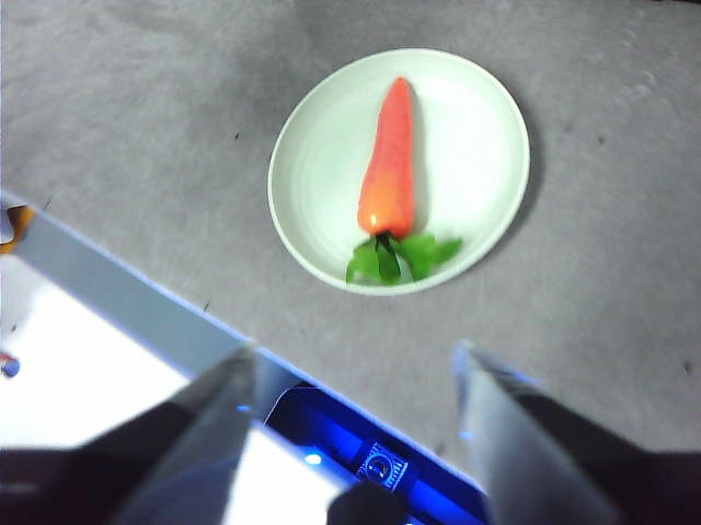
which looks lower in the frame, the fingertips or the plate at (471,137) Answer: The fingertips.
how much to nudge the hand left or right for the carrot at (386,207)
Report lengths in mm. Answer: Right 20 mm.
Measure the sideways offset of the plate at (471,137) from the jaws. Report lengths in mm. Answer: Right 87 mm.
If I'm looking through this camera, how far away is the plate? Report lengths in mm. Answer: Approximately 381 mm.
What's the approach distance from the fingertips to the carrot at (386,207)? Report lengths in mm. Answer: Approximately 223 mm.
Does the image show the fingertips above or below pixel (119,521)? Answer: Above.
